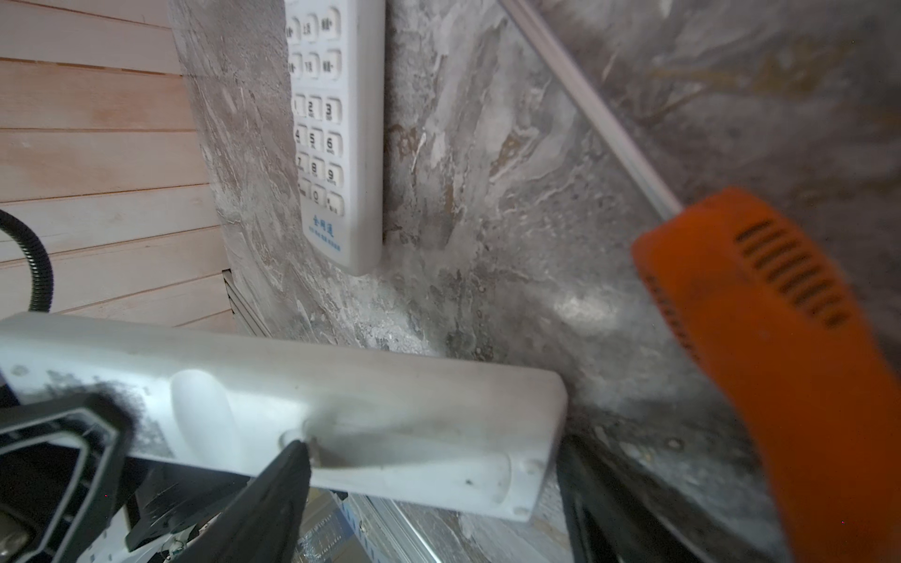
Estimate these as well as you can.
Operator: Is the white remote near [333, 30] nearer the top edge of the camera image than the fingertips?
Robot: yes
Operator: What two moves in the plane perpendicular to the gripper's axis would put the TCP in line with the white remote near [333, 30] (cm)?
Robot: left by 2.9, then up by 10.8
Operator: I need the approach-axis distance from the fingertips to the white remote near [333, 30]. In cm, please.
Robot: 6.0
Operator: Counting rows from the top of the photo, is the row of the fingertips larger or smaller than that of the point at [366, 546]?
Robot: smaller
